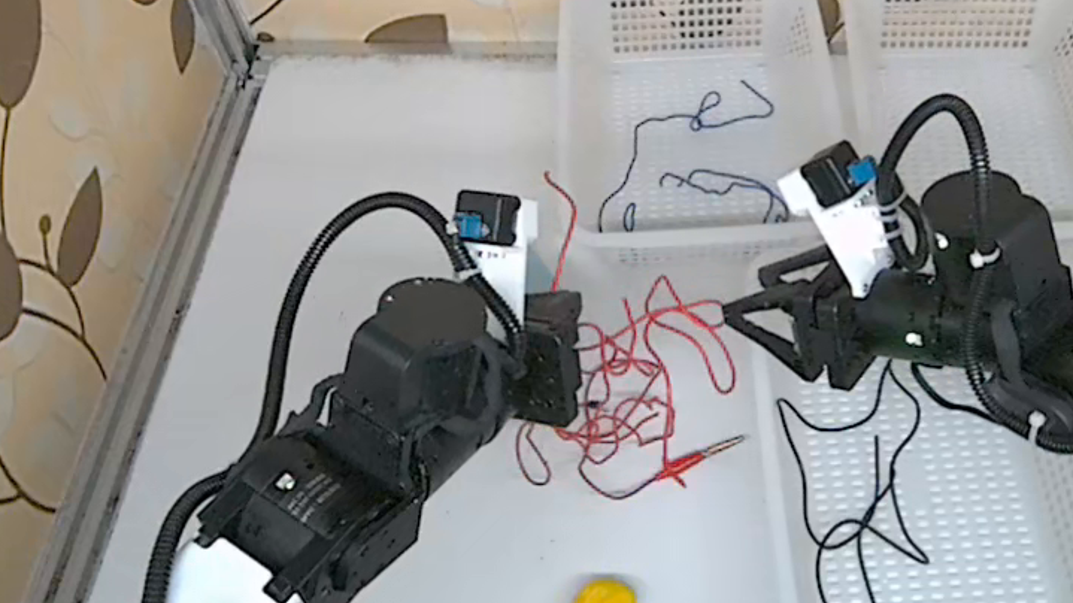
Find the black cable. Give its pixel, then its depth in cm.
(882, 478), 90.6 cm
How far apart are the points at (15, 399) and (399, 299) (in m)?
0.523
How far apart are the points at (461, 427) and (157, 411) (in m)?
0.517
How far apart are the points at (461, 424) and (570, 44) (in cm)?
57.0
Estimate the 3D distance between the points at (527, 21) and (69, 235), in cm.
50.2
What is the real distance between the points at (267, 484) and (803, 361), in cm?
32.8
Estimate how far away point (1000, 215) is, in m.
0.607
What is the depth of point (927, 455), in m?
0.926
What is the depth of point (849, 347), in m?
0.696
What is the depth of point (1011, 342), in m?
0.612
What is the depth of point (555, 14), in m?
1.121
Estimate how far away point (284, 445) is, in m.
0.552
